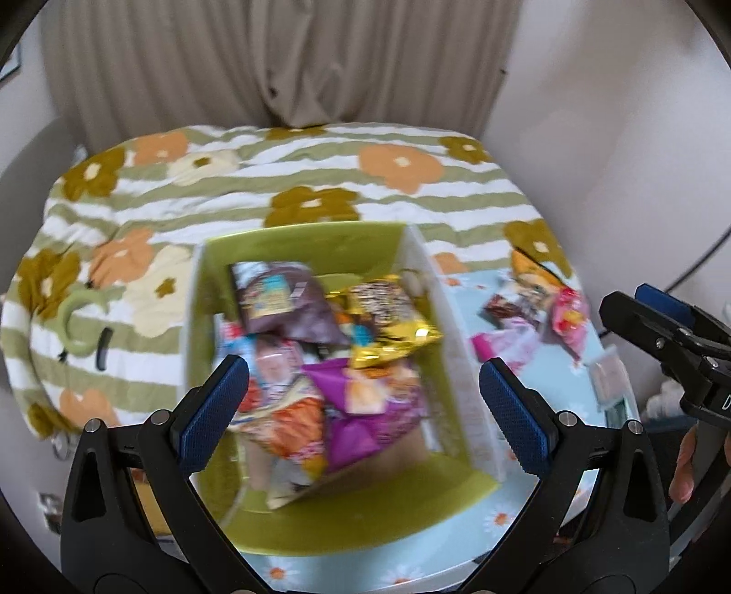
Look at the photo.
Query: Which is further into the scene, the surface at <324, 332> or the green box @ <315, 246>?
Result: green box @ <315, 246>
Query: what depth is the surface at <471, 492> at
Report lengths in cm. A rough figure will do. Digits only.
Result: 18
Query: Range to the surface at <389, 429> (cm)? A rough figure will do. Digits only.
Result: 21
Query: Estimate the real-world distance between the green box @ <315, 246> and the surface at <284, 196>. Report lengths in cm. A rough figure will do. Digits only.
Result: 51
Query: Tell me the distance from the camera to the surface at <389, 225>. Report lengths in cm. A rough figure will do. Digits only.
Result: 33
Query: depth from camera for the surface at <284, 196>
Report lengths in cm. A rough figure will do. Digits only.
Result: 77
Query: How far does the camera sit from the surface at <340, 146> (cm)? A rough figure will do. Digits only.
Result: 90
